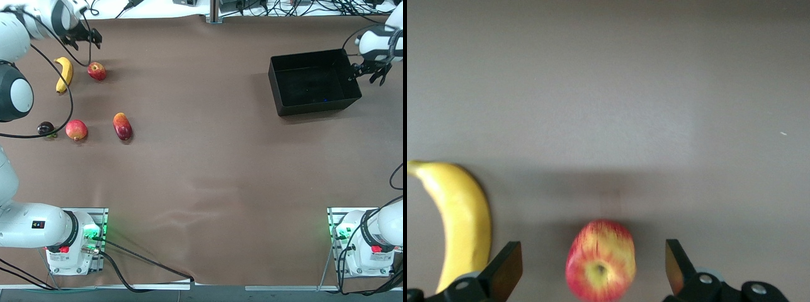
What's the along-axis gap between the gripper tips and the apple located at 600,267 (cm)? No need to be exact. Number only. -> 7
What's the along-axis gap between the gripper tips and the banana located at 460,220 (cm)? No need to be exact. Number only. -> 8
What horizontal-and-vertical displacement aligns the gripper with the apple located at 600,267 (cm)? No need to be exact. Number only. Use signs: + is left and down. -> [0, 5]
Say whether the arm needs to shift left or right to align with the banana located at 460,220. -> left
